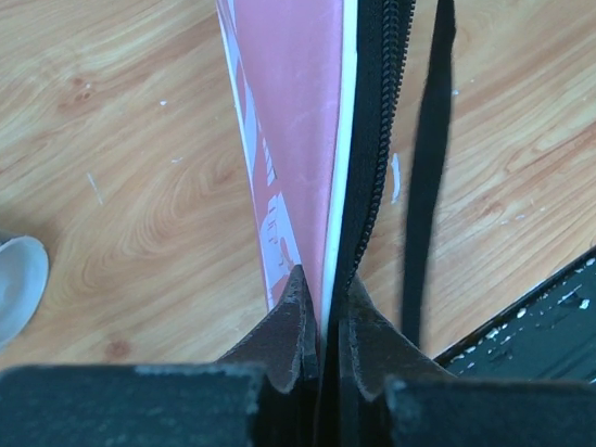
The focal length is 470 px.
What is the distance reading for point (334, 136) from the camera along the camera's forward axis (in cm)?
9.8

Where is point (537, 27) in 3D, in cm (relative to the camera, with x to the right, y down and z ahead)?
(16.6, -13.6, 31.1)

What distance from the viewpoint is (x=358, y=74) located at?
0.10m

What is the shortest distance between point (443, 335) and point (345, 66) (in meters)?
0.24

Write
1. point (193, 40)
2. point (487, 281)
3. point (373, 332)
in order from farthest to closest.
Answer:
point (193, 40) > point (487, 281) > point (373, 332)

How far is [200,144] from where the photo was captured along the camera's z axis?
12.28 inches

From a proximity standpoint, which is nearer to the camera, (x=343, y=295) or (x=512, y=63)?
(x=343, y=295)

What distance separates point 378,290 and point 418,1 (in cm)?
19.8

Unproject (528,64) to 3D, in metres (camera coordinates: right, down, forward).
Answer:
(0.158, -0.109, 0.309)

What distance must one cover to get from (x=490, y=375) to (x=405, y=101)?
187 millimetres

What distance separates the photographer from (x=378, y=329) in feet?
0.31

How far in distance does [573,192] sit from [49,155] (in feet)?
1.14

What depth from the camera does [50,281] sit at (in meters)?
0.31

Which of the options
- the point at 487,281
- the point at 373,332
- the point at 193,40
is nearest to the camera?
the point at 373,332

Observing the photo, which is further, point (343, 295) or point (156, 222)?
point (156, 222)

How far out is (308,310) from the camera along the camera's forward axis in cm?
10.5

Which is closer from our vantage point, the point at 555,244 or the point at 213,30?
the point at 555,244

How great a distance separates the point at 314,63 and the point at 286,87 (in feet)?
0.06

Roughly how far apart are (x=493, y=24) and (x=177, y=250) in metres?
0.26

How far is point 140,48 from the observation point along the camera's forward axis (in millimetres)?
320

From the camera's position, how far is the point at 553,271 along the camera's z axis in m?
0.29

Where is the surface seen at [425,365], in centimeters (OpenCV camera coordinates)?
(2.1, 2.4, 7.7)

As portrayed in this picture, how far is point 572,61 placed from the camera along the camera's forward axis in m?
0.31
